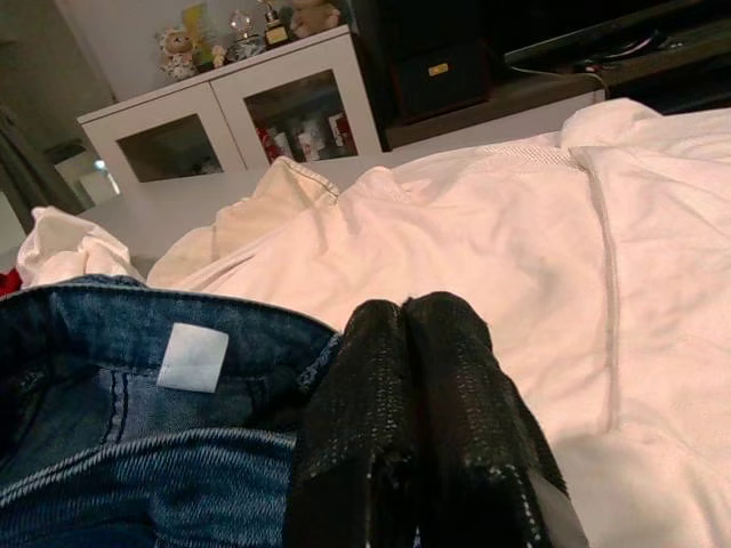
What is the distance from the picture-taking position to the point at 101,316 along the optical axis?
0.634ft

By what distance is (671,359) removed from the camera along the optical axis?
0.695 feet

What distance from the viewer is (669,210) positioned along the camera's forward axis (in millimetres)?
306

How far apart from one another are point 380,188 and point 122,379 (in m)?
0.369

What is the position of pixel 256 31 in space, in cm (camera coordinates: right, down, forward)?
(-34.1, -74.7, 142.7)

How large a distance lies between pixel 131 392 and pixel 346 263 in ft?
0.684

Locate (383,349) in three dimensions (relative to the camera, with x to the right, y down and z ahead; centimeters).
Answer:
(0.3, 1.3, 7.3)

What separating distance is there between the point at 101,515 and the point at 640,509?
173 millimetres

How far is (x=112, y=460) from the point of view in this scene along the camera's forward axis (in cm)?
11.8

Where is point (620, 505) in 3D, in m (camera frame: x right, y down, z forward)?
(0.091, 0.084, 0.162)

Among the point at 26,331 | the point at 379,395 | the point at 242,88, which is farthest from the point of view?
the point at 242,88

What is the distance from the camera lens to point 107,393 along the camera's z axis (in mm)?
195

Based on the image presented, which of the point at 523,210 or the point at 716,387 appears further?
the point at 523,210

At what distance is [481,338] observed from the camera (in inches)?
3.10

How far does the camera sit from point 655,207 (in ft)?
1.019

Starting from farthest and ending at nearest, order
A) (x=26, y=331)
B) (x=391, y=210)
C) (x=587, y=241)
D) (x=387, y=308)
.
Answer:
(x=391, y=210)
(x=587, y=241)
(x=26, y=331)
(x=387, y=308)

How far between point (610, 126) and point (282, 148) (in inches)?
40.46

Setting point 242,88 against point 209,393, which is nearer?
point 209,393

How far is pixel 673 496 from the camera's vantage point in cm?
16.2

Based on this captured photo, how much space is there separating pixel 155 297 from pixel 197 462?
0.091 m

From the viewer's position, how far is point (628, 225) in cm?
29.7

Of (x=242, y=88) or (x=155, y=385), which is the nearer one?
(x=155, y=385)

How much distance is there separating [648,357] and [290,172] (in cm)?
44.0
